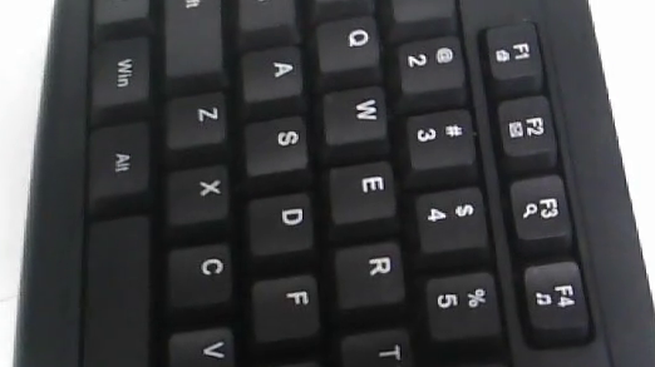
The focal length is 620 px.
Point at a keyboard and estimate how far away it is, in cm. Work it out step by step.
Position in the image: (295, 196)
Opposite edges: (23, 299), (650, 299)
Size in pixels = 650 − 23 = 627 px
Real size ≈ 13.9 cm
Depth = focal length × real size ÷ size in pixels = 620 × 13.9 ÷ 627 = 13.7 cm
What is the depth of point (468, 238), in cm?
13.1
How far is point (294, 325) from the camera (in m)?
0.13
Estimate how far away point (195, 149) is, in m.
0.14
